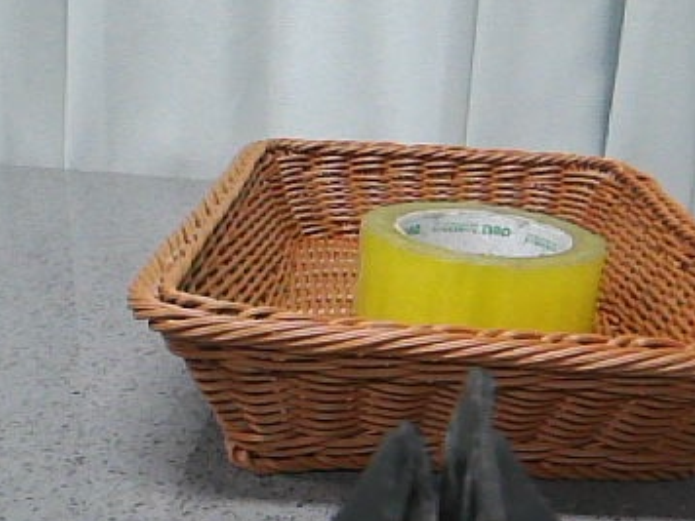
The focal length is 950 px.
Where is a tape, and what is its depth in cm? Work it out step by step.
Position in the image: (440, 260)
Edge pixels: (362, 258), (600, 273)
Size in the image = sqrt((600 - 362)^2 + (273 - 258)^2) = 238 px
Physical size ≈ 10.2 cm
Distance = focal length * physical size / size in the image = 950 * 10.2 / 238 = 40.7 cm
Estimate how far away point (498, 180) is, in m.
0.614
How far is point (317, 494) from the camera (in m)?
0.327
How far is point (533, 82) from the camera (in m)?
0.766
